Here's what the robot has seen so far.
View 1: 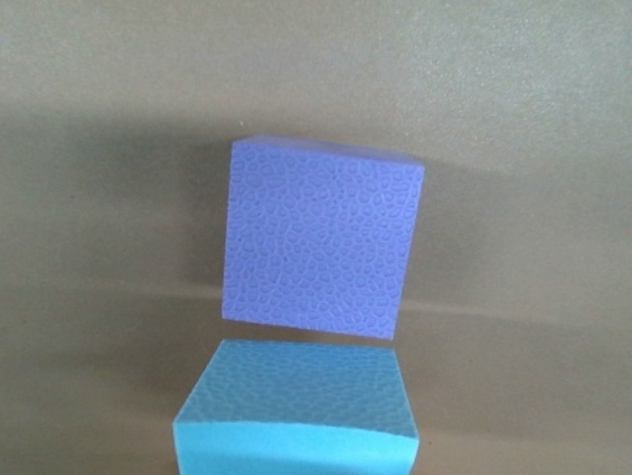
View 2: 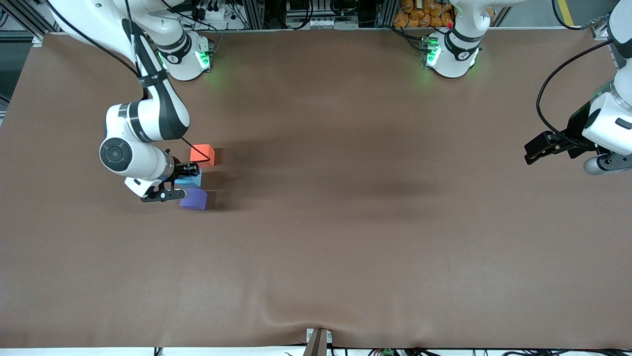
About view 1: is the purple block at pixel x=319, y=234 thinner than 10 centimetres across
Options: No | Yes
Yes
